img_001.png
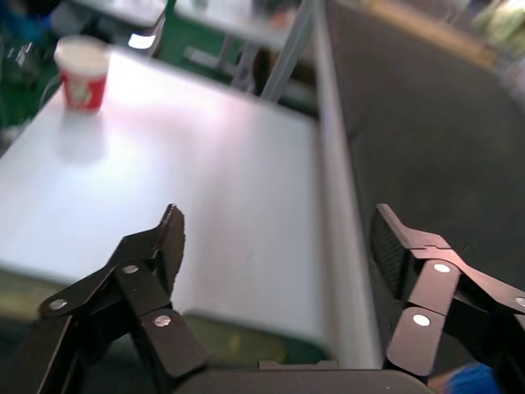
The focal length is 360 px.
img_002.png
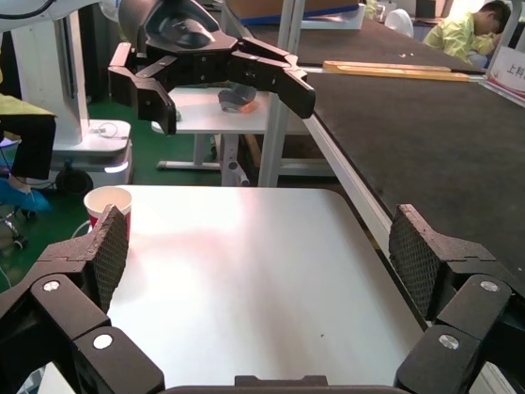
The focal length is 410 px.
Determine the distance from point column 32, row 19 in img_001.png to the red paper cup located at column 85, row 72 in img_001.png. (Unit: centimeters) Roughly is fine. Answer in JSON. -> {"estimate_cm": 149}
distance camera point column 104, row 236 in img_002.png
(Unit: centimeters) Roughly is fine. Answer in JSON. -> {"estimate_cm": 12}
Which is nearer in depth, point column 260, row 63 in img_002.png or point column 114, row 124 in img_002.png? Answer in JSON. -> {"estimate": "point column 260, row 63 in img_002.png"}
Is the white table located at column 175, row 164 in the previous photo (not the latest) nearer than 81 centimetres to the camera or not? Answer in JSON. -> {"estimate": true}
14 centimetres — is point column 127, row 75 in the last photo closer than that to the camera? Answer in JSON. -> {"estimate": false}
